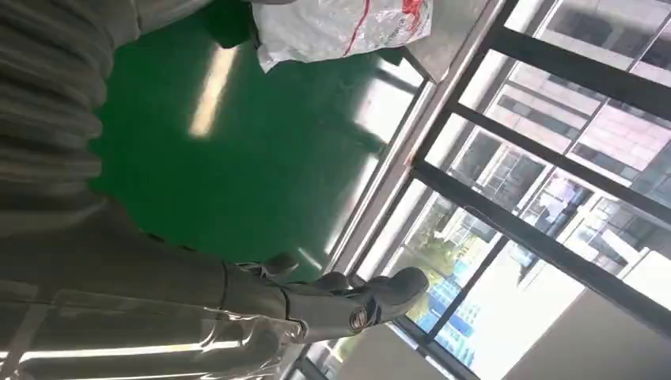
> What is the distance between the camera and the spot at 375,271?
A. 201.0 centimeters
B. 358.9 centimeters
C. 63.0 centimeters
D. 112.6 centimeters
B.
